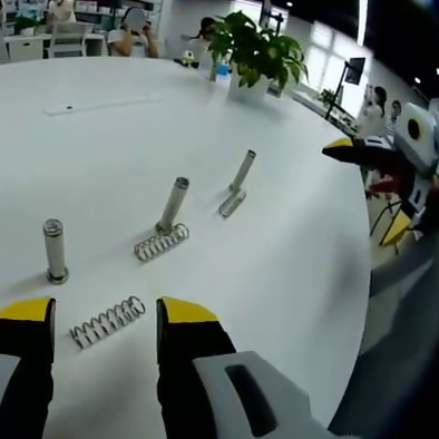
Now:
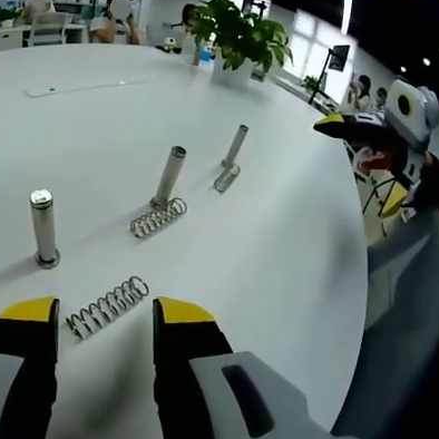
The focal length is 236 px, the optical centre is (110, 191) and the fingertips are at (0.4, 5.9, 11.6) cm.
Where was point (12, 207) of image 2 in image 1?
[25, 226]
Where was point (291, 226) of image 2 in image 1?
[294, 251]
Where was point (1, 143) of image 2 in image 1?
[17, 161]
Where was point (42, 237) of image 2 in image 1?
[53, 258]
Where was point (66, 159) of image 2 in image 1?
[78, 181]
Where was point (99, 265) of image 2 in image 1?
[103, 284]
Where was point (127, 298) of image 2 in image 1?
[125, 315]
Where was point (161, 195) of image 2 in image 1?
[165, 220]
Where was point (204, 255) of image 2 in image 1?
[203, 278]
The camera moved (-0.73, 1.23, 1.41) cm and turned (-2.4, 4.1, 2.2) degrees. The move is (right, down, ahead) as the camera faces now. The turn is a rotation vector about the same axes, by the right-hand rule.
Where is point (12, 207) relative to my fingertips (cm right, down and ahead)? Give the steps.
Same point in image 1: (25, 226)
Lens distortion: small
Without the rotation = (25, 226) rotated by (2.4, -4.1, -2.2) degrees = (7, 220)
Disparity in y = 220 - 207 = 13 px
Pixels from centre = 220 - 191 = 29 px
Depth = (focal length * move down - pixels from centre * move ahead) / disparity = (236 * 1.23 - 29 * 1.41) / 13 = (290.28 - 40.89) / 13 = 249.39 / 13 = 19.2 cm
Right of the camera ≈ -8.4 cm
Down from the camera ≈ 1.4 cm
Offset = (right, down, depth) - fingertips = (-8.4, 1.4, 19.2) - (0.4, 5.9, 11.6) = (-8.8, -4.5, 7.6) cm
Would the fingertips close on that exact spot? no
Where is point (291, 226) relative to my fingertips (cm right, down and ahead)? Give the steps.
Same point in image 1: (294, 251)
Lens distortion: too large to triangulate
Estimated depth ≈ 20.6 cm
Right of the camera ≈ 20.3 cm
Down from the camera ≈ 3.9 cm
Offset = (right, down, depth) - fingertips = (20.3, 3.9, 20.6) - (0.4, 5.9, 11.6) = (19.9, -2.0, 9.0) cm
Would the fingertips close on that exact spot? no
